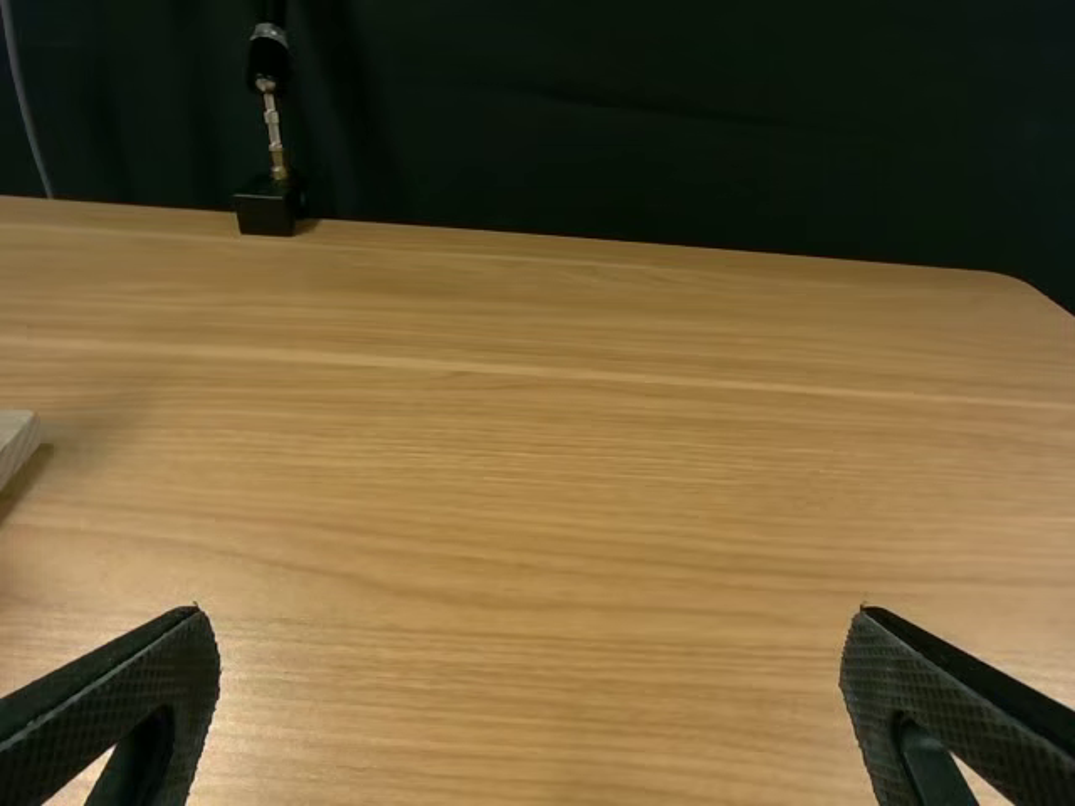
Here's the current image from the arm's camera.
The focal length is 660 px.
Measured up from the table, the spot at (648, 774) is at 0 inches.
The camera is 9 inches above the table.
